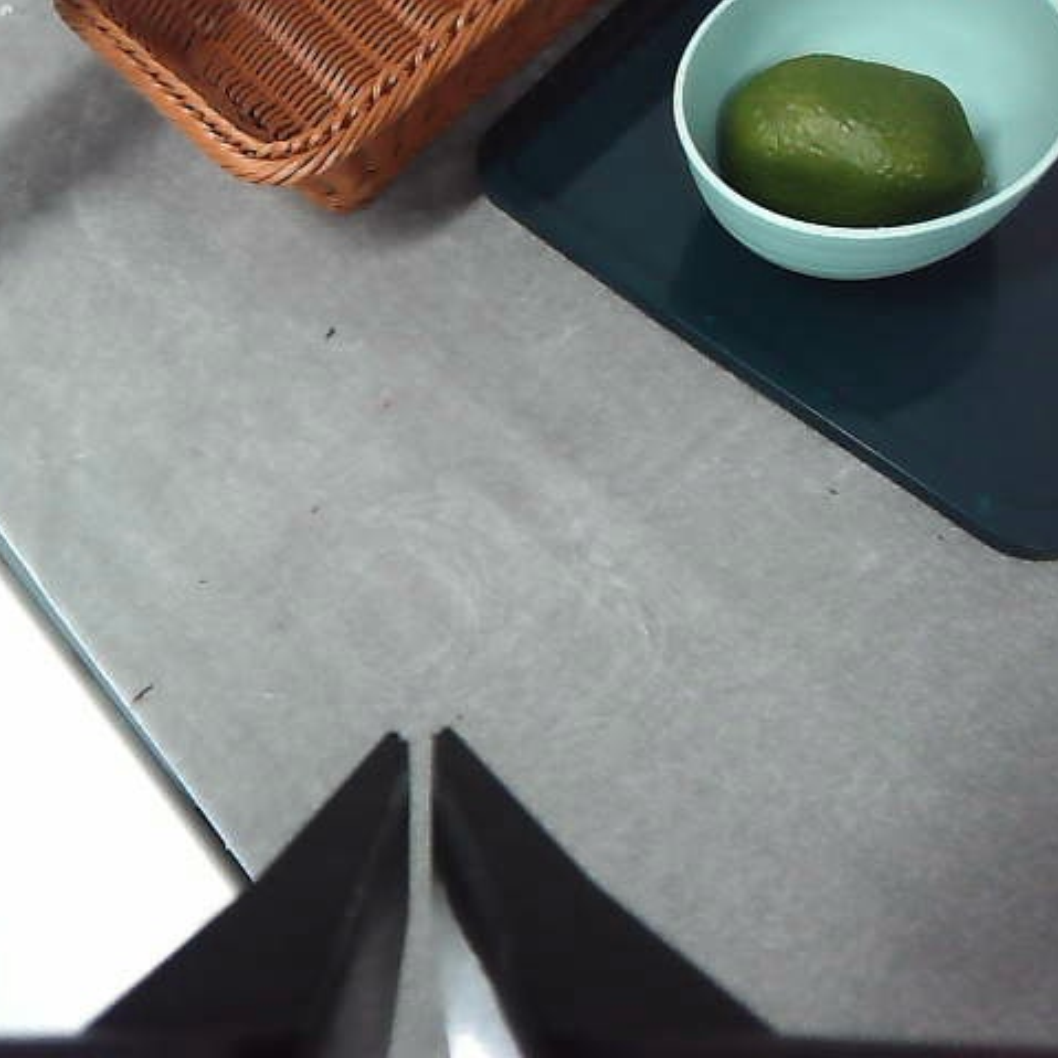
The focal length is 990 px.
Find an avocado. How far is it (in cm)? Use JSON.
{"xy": [831, 140], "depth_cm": 31.9}
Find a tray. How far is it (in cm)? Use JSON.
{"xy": [955, 372], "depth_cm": 33.1}
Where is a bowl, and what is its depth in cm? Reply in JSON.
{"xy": [1008, 54], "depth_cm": 32.2}
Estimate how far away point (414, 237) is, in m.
0.411
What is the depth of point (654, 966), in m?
0.073
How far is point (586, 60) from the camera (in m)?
0.419
